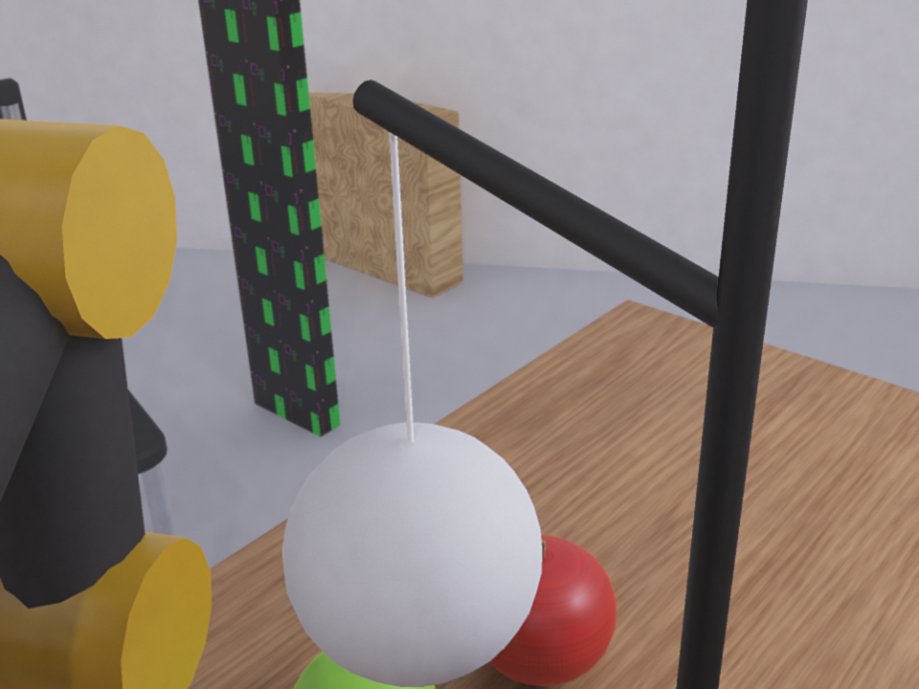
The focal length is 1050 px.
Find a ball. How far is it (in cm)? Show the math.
Pixel: (412, 555)
Edge pixels: (282, 555), (541, 555)
Span in pixels = 541 - 282 = 259 px
True span ~ 6.4 cm
Depth = focal length * true span / span in pixels = 1050 * 6.4 / 259 = 25.9 cm
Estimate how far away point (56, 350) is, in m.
0.332
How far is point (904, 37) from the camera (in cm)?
243.5
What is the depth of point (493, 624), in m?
0.249
